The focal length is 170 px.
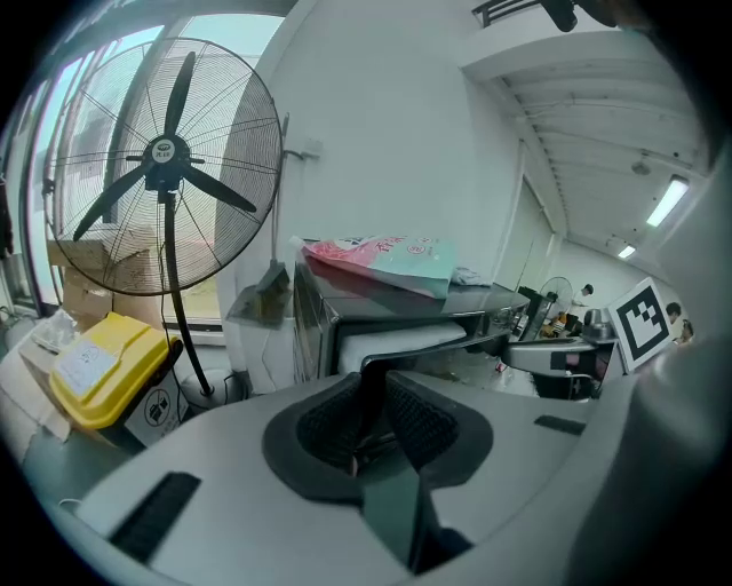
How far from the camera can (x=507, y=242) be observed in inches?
62.79

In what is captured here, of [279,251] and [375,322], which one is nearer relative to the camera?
[375,322]

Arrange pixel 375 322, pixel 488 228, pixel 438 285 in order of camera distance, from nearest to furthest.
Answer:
1. pixel 375 322
2. pixel 438 285
3. pixel 488 228

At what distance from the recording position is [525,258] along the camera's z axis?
8.298 ft

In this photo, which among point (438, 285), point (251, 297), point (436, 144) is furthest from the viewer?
point (436, 144)

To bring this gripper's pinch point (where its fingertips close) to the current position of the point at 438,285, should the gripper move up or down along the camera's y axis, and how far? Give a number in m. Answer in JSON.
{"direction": "up", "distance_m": 0.061}

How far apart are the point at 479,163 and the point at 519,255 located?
2.201m

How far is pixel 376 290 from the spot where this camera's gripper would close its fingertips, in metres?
0.114

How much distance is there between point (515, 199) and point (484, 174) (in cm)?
73.9

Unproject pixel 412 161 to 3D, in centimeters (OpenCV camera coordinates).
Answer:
(24.9, -72.2, 81.5)

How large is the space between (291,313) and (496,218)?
1.912m

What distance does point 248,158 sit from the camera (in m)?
0.422

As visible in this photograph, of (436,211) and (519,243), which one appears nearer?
(436,211)

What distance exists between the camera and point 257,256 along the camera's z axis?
0.662 metres

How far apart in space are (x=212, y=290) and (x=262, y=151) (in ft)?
4.214

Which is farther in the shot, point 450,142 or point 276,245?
point 450,142

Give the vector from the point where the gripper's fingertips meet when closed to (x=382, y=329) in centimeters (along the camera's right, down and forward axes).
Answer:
(0.6, -2.0, 4.4)

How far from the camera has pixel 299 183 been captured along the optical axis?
2.129ft

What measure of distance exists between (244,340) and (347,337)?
72.4 centimetres

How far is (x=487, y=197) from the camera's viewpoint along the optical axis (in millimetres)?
1210

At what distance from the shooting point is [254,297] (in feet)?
2.060

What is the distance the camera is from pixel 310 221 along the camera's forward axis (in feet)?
2.417

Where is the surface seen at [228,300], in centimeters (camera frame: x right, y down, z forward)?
(-63.5, 4.0, 66.5)

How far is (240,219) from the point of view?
48.4 cm

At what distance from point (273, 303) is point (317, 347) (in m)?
0.601

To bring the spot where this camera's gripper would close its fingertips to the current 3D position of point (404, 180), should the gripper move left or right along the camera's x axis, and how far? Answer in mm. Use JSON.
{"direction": "right", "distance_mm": 194}

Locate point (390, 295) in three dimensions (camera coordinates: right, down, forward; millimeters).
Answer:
(27, 5, 201)
